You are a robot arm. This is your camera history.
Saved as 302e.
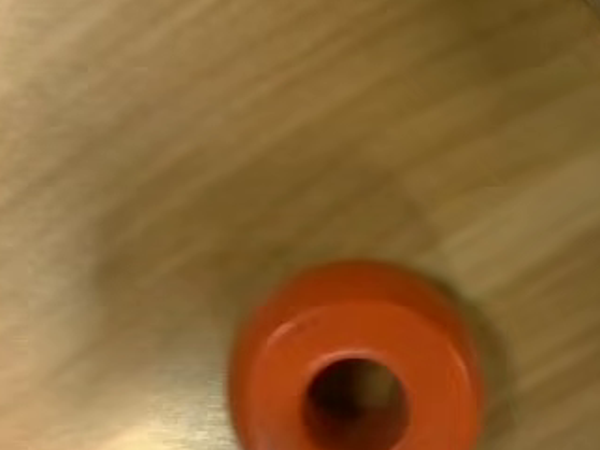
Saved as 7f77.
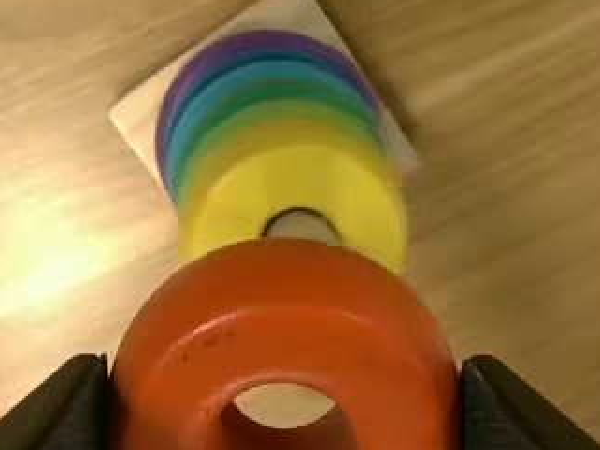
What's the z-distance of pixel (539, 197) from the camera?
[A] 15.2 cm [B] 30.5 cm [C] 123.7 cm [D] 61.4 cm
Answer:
B
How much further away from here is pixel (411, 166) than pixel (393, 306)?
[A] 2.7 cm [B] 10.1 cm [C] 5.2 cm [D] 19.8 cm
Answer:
D
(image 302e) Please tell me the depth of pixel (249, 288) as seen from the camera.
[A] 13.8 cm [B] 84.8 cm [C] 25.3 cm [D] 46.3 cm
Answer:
A
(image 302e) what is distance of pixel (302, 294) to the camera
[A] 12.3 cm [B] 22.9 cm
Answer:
A
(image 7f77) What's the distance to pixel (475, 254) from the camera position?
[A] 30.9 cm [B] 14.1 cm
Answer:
A
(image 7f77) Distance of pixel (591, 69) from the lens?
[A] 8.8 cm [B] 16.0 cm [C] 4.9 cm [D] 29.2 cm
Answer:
D
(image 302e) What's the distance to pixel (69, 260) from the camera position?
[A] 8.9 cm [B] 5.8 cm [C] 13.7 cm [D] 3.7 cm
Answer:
C
